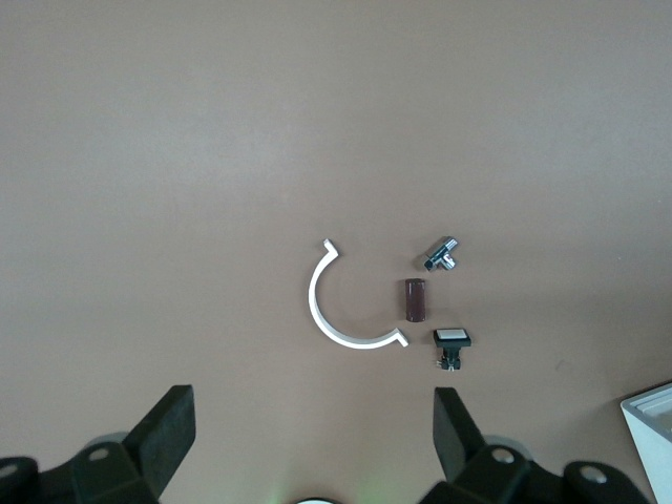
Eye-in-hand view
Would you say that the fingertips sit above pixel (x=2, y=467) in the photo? Yes.
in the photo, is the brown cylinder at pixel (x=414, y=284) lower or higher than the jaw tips In the photo, the brown cylinder at pixel (x=414, y=284) appears higher than the jaw tips.
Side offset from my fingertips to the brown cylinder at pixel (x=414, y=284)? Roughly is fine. 12 centimeters right, roughly.
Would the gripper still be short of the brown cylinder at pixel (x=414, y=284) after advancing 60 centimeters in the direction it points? no
